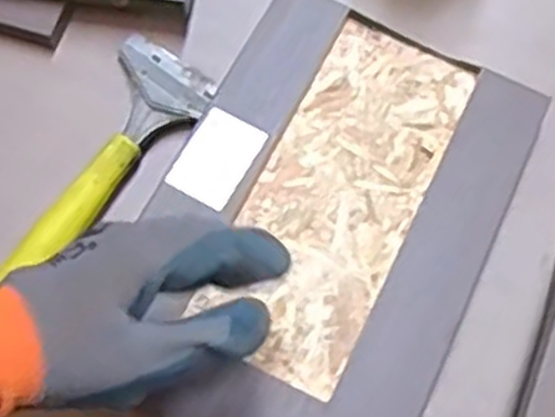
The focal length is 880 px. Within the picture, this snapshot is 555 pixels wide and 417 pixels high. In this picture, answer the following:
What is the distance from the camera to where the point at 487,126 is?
566 millimetres

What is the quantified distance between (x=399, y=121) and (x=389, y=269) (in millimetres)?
105

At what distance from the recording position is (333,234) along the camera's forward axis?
54.7cm

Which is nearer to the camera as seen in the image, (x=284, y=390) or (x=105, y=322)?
(x=105, y=322)

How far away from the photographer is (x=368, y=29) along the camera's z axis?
0.60 meters

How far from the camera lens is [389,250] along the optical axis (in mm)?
543

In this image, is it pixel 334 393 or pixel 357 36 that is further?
pixel 357 36

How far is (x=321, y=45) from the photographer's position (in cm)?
59.4

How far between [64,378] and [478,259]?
284 mm

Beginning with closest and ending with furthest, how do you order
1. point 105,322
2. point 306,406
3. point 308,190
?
1. point 105,322
2. point 306,406
3. point 308,190

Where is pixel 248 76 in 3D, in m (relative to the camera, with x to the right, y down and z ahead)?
(-0.019, -0.087, 0.576)

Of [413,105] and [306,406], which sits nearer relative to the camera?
[306,406]

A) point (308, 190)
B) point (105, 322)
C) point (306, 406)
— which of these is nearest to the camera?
point (105, 322)

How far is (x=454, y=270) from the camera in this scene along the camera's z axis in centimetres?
53.5

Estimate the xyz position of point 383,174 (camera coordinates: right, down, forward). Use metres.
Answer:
(0.069, -0.022, 0.565)

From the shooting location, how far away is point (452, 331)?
523 mm

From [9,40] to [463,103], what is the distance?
317 millimetres

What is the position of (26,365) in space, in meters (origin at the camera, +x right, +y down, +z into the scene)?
(-0.098, 0.061, 0.347)

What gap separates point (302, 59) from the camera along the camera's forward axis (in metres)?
0.59

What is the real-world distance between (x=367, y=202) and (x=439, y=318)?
3.39 inches

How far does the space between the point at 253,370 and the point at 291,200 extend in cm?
11.3

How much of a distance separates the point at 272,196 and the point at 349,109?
0.08m

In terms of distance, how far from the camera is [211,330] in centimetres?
36.8
